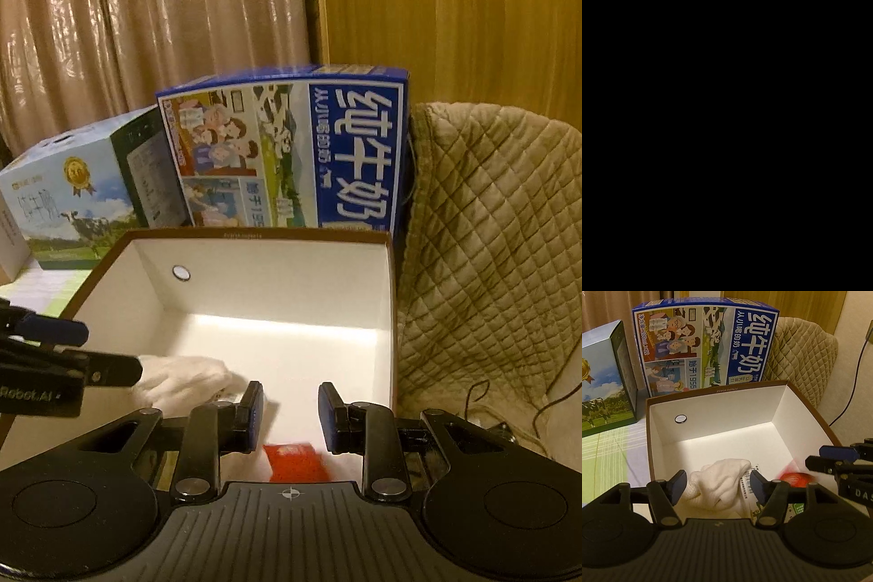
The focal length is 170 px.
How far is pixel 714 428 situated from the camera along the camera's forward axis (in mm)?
315

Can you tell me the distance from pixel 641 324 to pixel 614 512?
1.000ft

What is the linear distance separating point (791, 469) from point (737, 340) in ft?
0.91

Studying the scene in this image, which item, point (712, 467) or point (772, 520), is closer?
point (772, 520)

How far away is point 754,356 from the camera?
337mm

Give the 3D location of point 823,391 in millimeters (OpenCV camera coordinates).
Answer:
(426, -194, 636)

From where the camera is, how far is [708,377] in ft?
1.18

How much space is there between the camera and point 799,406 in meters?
0.27

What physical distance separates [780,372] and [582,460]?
0.57m

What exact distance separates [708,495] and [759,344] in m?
0.31

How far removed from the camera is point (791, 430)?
0.31 meters

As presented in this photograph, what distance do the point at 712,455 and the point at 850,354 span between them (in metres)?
0.65

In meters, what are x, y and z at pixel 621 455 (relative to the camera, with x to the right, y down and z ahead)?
(-0.206, 0.037, 0.279)

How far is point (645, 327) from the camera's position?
22.7 centimetres

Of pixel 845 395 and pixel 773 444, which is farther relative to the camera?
pixel 845 395

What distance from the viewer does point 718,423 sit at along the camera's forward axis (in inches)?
12.13

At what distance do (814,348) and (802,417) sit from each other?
36.4cm

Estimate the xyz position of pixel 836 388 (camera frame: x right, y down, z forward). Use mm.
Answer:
(476, -201, 589)

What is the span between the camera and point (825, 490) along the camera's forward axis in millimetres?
81

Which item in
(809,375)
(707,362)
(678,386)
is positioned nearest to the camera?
(707,362)

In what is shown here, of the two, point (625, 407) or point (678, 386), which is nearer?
point (625, 407)

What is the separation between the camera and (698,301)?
22.0 cm

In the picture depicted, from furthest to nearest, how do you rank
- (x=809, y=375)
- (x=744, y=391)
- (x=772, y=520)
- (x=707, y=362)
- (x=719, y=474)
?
1. (x=809, y=375)
2. (x=707, y=362)
3. (x=744, y=391)
4. (x=719, y=474)
5. (x=772, y=520)
